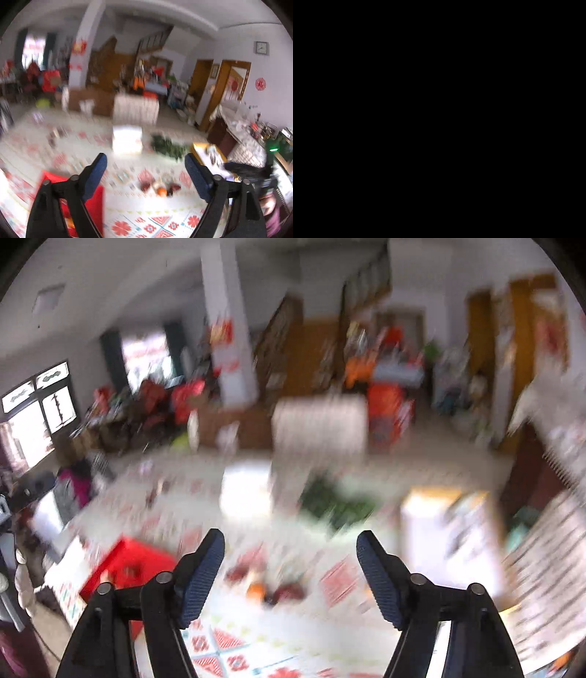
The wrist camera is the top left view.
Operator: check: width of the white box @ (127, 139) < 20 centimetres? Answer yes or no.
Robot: Yes
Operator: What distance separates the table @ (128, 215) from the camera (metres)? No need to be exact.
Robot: About 0.26 metres from the camera.
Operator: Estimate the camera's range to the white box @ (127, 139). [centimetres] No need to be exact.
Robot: Estimated at 51 centimetres.
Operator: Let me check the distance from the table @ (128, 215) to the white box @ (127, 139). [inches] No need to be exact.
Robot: Roughly 13 inches in a straight line.
